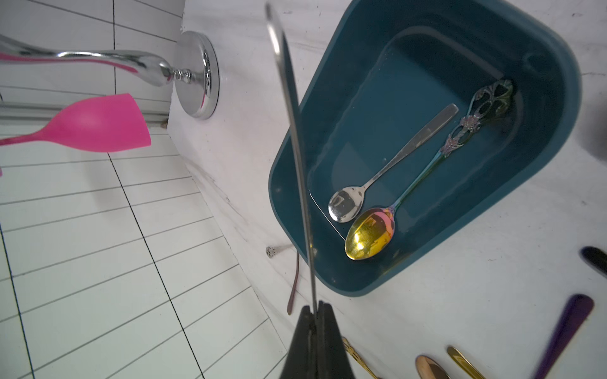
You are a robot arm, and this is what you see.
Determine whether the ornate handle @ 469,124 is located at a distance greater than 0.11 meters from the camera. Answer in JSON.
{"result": true}
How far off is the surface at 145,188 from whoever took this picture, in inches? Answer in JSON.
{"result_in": 18.6}
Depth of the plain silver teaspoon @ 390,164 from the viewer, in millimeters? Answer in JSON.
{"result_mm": 218}
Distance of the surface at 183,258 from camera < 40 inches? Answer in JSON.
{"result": true}
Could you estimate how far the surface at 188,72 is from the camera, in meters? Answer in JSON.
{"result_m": 0.385}
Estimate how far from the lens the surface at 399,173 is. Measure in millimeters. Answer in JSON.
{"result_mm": 217}
